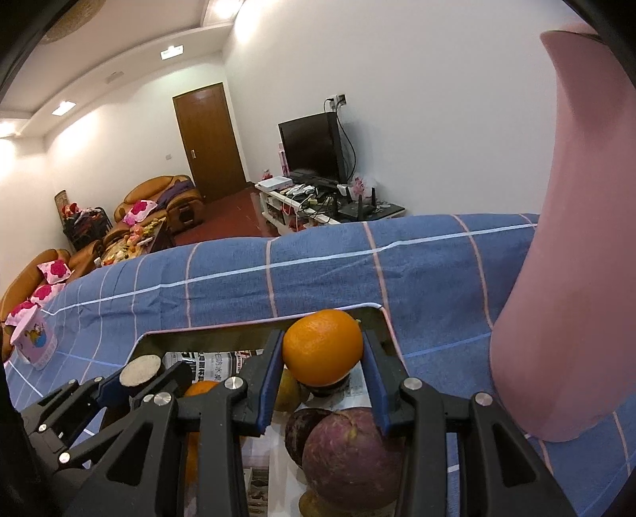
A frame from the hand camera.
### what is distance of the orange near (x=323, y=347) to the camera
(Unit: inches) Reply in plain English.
The orange near (x=323, y=347) sits about 3.9 inches away.

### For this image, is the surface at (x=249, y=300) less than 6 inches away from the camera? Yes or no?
no

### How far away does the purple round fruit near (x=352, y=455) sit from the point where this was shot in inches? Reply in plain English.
2.6 inches, roughly.

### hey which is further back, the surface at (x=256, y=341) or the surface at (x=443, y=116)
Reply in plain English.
Probably the surface at (x=443, y=116).

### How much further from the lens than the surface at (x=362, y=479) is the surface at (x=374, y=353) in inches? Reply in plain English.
1.3 inches.

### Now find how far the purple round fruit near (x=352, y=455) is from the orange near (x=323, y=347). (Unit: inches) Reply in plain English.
1.8 inches or so.

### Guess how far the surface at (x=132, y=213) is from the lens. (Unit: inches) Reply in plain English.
It's about 99.8 inches away.

